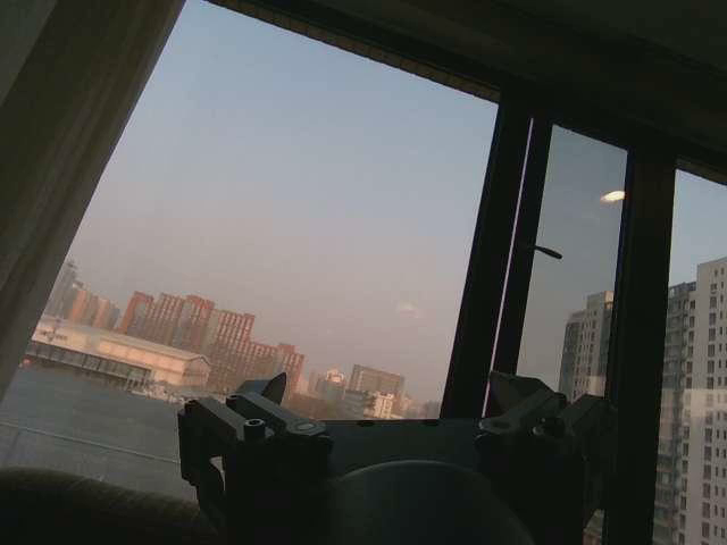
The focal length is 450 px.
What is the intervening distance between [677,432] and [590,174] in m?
0.858

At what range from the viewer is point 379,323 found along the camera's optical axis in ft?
4.161

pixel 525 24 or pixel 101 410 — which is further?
pixel 525 24

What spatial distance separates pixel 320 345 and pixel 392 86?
2.789 ft

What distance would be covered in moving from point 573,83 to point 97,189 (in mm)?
1467

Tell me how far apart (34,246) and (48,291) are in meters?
0.108

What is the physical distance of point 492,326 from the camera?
4.334ft

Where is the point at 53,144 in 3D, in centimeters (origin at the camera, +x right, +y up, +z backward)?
(-69.9, 30.6, -100.8)

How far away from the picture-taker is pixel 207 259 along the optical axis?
47.47 inches

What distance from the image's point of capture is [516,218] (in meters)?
1.408

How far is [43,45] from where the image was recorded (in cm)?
101.9

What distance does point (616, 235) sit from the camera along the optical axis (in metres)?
1.478

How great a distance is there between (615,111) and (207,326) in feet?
4.856

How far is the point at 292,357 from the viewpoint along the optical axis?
120.2 centimetres

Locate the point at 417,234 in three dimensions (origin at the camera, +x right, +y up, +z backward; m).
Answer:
(0.163, 0.135, -1.347)

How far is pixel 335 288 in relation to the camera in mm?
1262

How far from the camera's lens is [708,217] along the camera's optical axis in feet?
5.060

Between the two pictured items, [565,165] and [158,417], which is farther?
[565,165]

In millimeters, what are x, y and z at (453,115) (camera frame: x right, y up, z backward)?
(296, 536, -1456)

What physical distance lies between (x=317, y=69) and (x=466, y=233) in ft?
2.253
